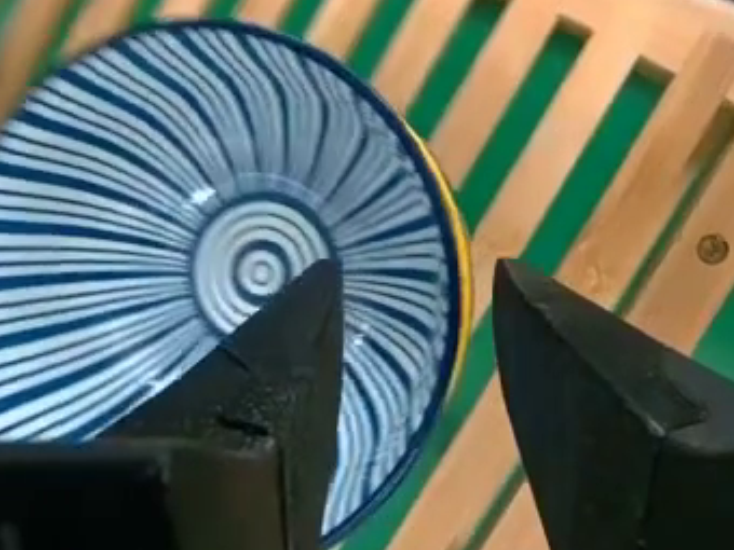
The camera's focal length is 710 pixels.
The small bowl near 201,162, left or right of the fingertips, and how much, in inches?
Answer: left by 2.1
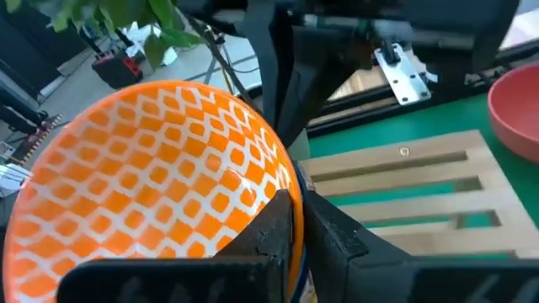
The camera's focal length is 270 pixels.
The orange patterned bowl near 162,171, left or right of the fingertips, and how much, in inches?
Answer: left by 3.0
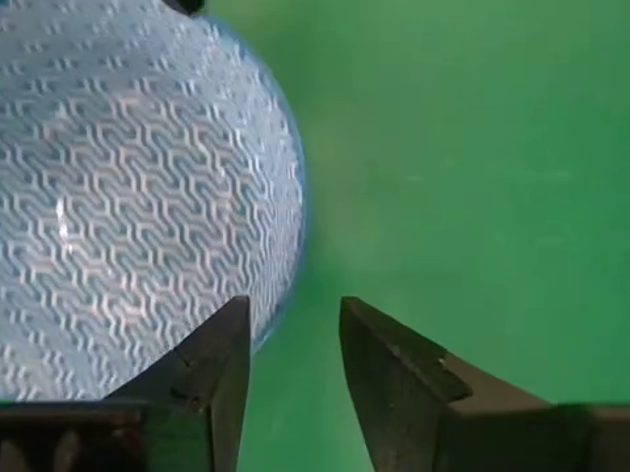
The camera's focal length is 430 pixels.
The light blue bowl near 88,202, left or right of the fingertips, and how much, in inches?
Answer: left by 3.0
